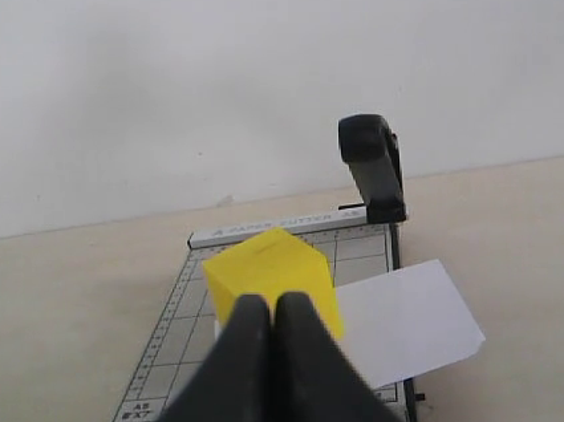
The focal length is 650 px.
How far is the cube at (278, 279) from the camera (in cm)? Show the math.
Actual size ≈ 8.1 cm
Endpoints: (205, 270), (333, 287)
Size in pixels = √((333 − 205)² + (287 − 270)²) = 129 px
Distance from the camera = focal length × actual size ÷ size in pixels = 650 × 8.1 ÷ 129 = 40.8 cm
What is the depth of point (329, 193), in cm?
71.1
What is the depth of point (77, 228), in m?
0.787
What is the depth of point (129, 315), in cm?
58.0
